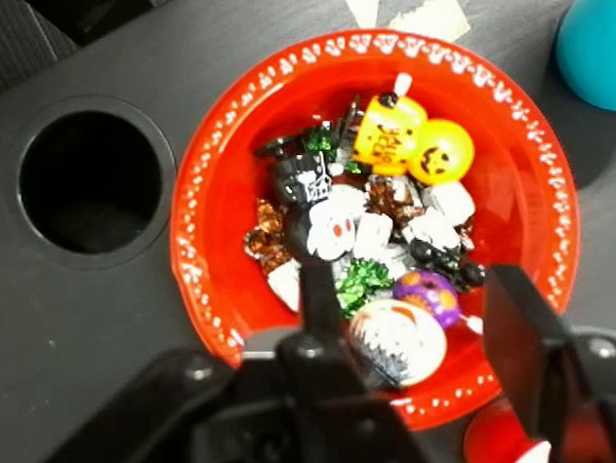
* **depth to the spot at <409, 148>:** 33.8 centimeters
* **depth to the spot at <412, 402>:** 32.6 centimeters
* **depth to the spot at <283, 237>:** 34.5 centimeters
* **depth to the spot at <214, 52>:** 38.0 centimeters
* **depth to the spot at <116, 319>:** 37.6 centimeters
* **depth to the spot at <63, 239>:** 38.1 centimeters
